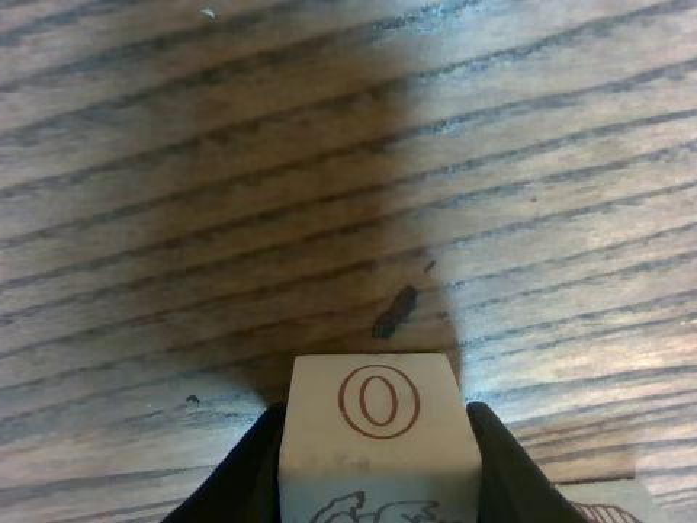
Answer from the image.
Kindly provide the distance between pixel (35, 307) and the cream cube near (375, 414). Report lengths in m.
About 0.065 metres, straight-line.
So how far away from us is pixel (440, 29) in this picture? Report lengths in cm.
Depth: 7.4 centimetres.
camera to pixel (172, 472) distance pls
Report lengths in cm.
About 10.4 centimetres.
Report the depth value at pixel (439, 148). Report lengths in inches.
That's 3.2 inches.
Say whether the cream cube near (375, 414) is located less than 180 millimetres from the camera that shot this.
yes
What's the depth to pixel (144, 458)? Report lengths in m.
0.103 metres from the camera.
